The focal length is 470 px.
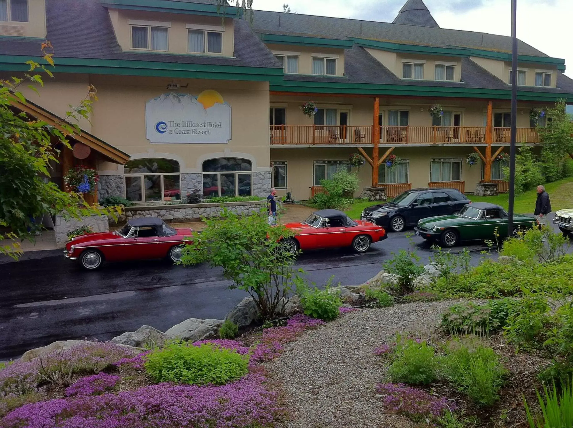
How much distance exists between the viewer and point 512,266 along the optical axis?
947 cm

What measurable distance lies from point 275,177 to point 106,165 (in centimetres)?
961

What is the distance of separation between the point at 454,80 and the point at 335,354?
27.2 meters

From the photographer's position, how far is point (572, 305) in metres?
4.54

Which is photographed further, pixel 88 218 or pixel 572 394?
pixel 88 218

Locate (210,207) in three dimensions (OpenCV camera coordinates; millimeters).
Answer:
(-3320, -270, 20641)

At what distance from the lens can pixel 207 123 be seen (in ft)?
69.4

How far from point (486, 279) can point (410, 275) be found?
1398mm

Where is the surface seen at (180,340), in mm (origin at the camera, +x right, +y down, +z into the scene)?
(-1596, 1919, 7160)

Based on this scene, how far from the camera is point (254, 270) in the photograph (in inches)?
309

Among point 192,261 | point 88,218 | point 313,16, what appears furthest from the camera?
point 313,16

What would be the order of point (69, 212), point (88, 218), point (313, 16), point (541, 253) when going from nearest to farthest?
point (69, 212)
point (541, 253)
point (88, 218)
point (313, 16)

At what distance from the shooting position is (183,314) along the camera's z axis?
9.71 metres

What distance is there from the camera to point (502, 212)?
16.2 meters

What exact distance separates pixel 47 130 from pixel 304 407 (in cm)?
379

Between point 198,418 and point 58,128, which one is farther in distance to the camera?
point 58,128

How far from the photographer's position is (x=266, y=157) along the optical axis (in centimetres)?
2247

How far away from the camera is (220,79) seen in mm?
20406

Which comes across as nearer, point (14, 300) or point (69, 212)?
point (69, 212)

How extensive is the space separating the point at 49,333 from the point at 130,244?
4.87 meters

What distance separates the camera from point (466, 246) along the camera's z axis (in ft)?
53.0

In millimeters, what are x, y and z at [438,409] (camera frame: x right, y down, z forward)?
(1487, 1912, 4633)

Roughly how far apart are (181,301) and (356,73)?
20.4m
